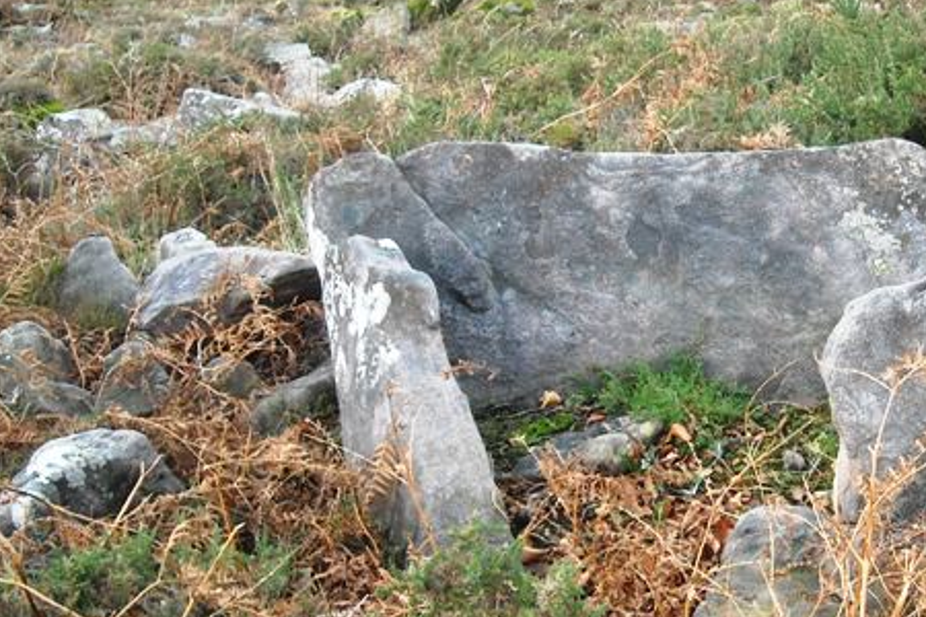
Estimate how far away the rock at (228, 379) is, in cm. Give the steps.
Opposite edges: (205, 365), (261, 388)
True span ≈ 17.7 cm
Span in pixels = √((261 − 205)² + (388 − 365)²) = 61 px
Focal length ≈ 1660 px
Distance from the camera = focal length × true span ÷ span in pixels = 1660 × 17.7 ÷ 61 = 481.7 cm
